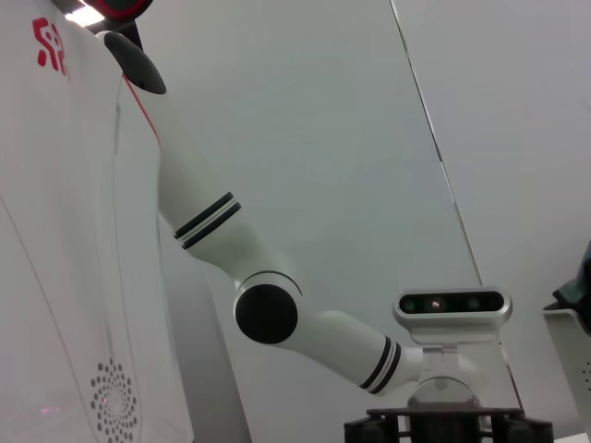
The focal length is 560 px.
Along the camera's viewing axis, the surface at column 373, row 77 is 83.9 centimetres out.
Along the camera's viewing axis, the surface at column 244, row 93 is 87.7 centimetres out.
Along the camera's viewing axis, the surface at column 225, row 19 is 87.9 centimetres out.
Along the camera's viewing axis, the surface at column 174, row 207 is 50.5 centimetres out.
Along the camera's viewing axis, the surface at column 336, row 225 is 85.5 centimetres out.
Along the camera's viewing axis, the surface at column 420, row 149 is 83.1 centimetres out.
